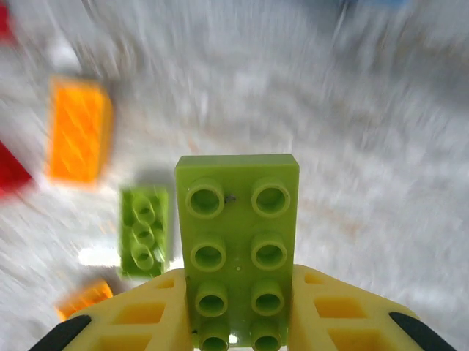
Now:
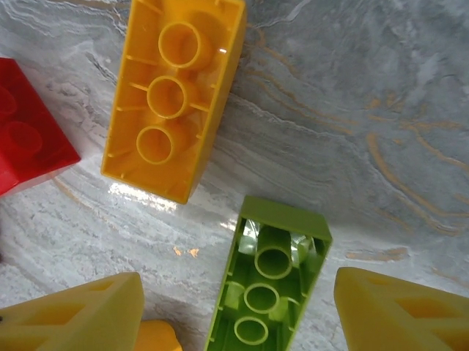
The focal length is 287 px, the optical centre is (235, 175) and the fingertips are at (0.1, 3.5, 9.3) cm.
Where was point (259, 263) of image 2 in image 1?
[138, 215]
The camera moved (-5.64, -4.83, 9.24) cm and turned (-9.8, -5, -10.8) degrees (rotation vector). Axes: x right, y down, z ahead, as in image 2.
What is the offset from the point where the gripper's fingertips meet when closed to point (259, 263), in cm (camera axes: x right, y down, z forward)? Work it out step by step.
Same point in image 1: (138, 215)
Lens distortion: small
Corrected for the turn = (138, 215) rotated by (9.8, 5, 10.8) degrees = (164, 150)
Shift in y = 150 - 263 = -113 px
Pixels from centre = 150 - 175 = -25 px
Depth = (focal length * move down - pixels from centre * move ahead) / shift = (287 * (-4.83) - (-25) * 9.24) / (-113) = (-1386.21 - (-231)) / (-113) = -1155.21 / (-113) = 10.2 cm
Right of the camera = (x - centre x) * depth / focal length = (259 - 235) * 10.2 / 287 = 0.9 cm
Down from the camera = (y - centre y) * depth / focal length = (263 - 175) * 10.2 / 287 = 3.1 cm
Offset = (right, down, depth) - fingertips = (0.9, 3.1, 10.2) - (0.1, 3.5, 9.3) = (0.8, -0.4, 0.9) cm
Between the fingers? maybe
